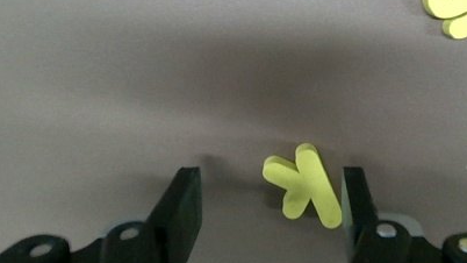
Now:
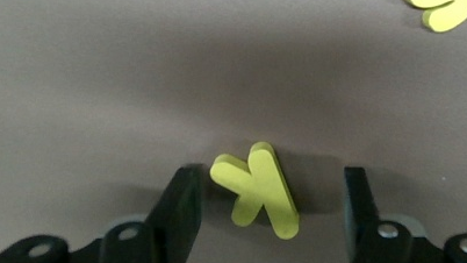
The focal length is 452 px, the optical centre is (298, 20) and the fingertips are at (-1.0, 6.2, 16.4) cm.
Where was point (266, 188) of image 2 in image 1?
[312, 184]
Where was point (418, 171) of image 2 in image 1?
[444, 162]
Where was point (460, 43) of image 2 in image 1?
out of view
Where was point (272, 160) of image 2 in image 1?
[317, 158]
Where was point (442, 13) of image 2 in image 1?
[460, 22]
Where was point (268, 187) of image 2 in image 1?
[315, 183]
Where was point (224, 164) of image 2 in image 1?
[274, 164]
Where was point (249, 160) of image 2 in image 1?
[296, 159]
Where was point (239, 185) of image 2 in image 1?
[288, 182]
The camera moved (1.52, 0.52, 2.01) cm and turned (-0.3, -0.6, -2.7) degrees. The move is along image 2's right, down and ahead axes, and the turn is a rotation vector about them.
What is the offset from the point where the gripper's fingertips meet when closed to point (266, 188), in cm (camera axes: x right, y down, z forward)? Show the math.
Match in image 1: (312, 184)
Lens distortion: small
Corrected for the turn = (312, 184) rotated by (0.3, 0.6, 2.7) degrees = (309, 182)
Disparity in x = 309 - 266 = 43 px
Pixels from centre = 309 - 298 = 11 px
Depth = (focal length * move right - pixels from centre * move ahead) / disparity = (452 * 1.52 - 11 * 2.01) / 43 = (687.04 - 22.11) / 43 = 664.93 / 43 = 15.5 cm
Right of the camera = (x - centre x) * depth / focal length = (266 - 298) * 15.5 / 452 = -1.1 cm
Down from the camera = (y - centre y) * depth / focal length = (188 - 20) * 15.5 / 452 = 5.8 cm
Offset = (right, down, depth) - fingertips = (-1.1, 5.8, 15.5) - (-1.0, 6.2, 16.4) = (-0.1, -0.4, -0.9) cm
Between the fingers? yes
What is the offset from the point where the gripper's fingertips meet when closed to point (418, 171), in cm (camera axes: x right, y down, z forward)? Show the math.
Match in image 1: (444, 162)
Lens distortion: small
Corrected for the turn = (444, 162) rotated by (0.3, 0.6, 2.7) degrees = (442, 167)
Disparity in x = 442 - 418 = 24 px
Pixels from centre = 442 - 298 = 144 px
Depth = (focal length * move right - pixels from centre * move ahead) / disparity = (452 * 1.52 - 144 * 2.01) / 24 = (687.04 - 289.44) / 24 = 397.6 / 24 = 16.6 cm
Right of the camera = (x - centre x) * depth / focal length = (418 - 298) * 16.6 / 452 = 4.4 cm
Down from the camera = (y - centre y) * depth / focal length = (171 - 20) * 16.6 / 452 = 5.5 cm
Offset = (right, down, depth) - fingertips = (4.4, 5.5, 16.6) - (-1.0, 6.2, 16.4) = (5.4, -0.7, 0.2) cm
Between the fingers? no
